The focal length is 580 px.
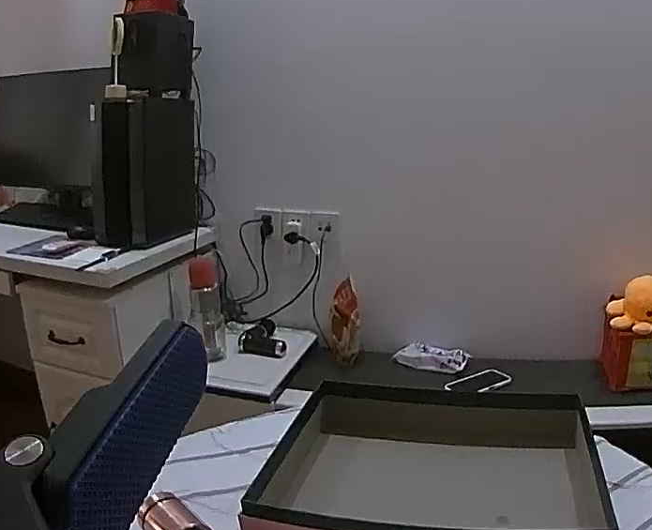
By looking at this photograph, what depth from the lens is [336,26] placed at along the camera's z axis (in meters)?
1.442

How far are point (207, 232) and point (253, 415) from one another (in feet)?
1.801

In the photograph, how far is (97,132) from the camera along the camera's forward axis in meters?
1.315

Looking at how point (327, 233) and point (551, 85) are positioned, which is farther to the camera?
point (327, 233)

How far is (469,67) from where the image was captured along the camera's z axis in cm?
137.3

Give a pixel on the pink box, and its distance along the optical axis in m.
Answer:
(428,497), 0.494 m

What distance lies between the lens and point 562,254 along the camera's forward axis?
141.4 cm

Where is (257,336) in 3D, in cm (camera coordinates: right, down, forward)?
(-18.3, 19.0, 152.0)

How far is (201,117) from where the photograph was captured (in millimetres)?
1607

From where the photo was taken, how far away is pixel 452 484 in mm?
509

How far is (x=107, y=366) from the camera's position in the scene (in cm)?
122.8

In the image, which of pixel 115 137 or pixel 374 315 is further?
pixel 374 315

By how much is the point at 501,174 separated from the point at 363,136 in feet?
1.226

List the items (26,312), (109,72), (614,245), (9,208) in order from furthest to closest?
(9,208) → (109,72) → (614,245) → (26,312)

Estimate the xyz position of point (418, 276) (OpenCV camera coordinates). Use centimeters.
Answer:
(24.5, 3.1, 153.1)

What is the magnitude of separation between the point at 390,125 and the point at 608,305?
0.722m

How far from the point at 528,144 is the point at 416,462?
1.056m

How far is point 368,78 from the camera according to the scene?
1450 millimetres
